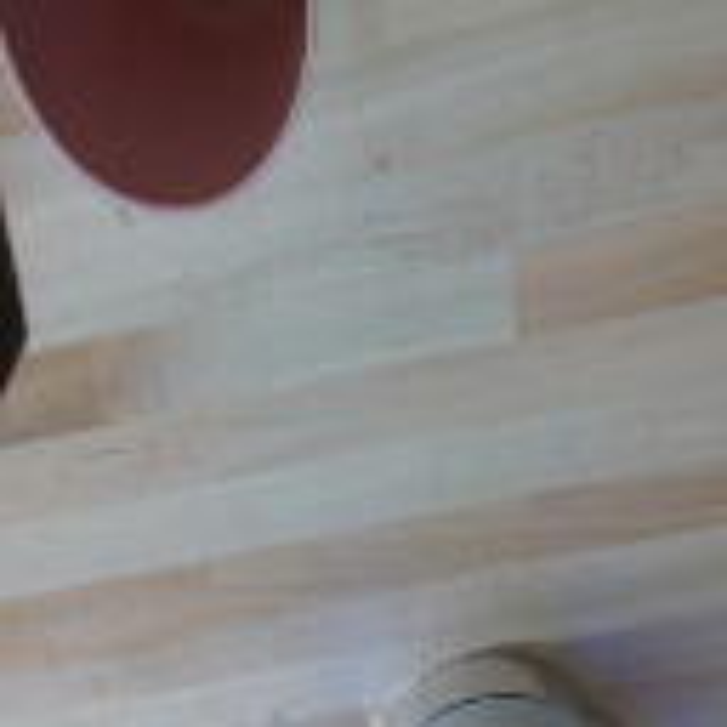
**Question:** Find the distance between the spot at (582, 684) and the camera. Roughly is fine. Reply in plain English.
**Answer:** The photo places the spot at (582, 684) at a depth of 34cm.

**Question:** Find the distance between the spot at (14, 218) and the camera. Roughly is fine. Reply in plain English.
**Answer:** The photo places the spot at (14, 218) at a depth of 25cm.

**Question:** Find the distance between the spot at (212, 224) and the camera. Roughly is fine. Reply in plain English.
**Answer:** The photo places the spot at (212, 224) at a depth of 25cm.

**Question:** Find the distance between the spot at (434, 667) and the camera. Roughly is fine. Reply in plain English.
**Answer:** The photo places the spot at (434, 667) at a depth of 34cm.

